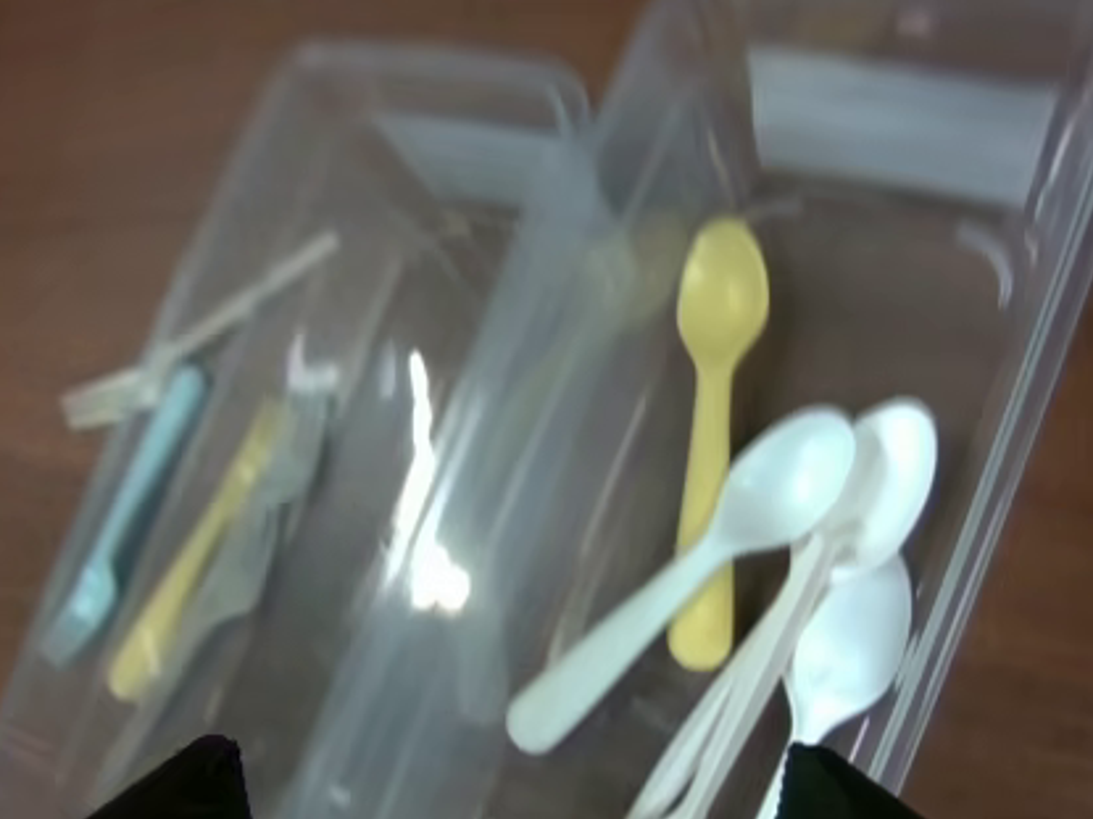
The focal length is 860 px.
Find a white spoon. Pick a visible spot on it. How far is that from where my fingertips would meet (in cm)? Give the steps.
Where the fingertips would meet: pixel (508, 783), depth ≈ 9.5 cm
White spoon: pixel (786, 483), depth ≈ 27.7 cm
Ahead = object depth − fingertip depth = 27.7 − 9.5 = 18.2 cm
Right of the fingertips ≈ 8.9 cm
Down from the fingertips ≈ -3.0 cm
Straight-line distance = √(ahead² + right² + down²) = √(18.2² + 8.9² + (-3.0)²) = 20.5 cm
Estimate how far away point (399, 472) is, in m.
0.36
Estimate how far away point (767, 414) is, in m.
0.30
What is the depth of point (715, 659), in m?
0.29
